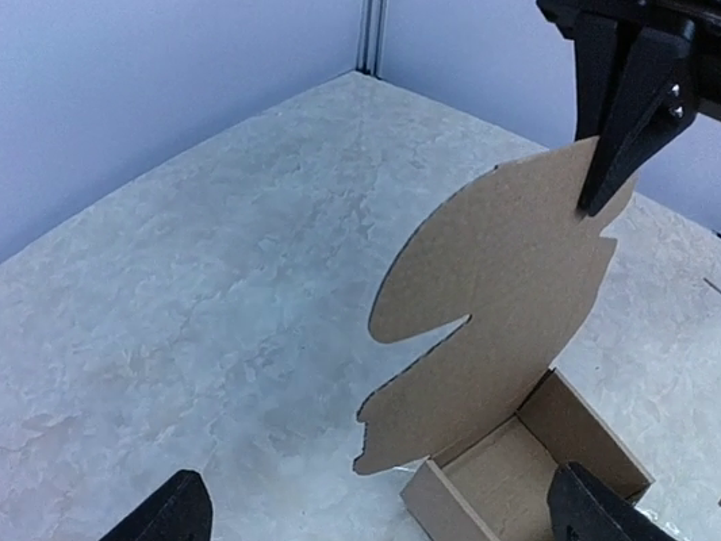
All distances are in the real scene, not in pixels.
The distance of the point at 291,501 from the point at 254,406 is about 7.7 cm.
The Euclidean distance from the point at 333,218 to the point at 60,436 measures 32.7 cm.
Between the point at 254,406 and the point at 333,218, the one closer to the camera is the point at 254,406.
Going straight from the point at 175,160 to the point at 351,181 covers 21.8 cm.
